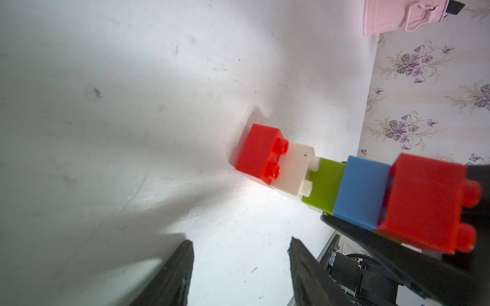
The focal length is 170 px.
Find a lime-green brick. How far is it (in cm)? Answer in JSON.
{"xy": [324, 182], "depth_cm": 10.3}
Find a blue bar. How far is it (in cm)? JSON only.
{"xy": [363, 190], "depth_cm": 8.9}
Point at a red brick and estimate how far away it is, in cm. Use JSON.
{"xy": [424, 203], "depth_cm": 7.1}
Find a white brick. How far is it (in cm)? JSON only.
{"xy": [292, 169], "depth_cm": 10.6}
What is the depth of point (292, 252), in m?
0.090
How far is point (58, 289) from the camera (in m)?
0.055
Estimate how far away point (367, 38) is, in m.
0.395
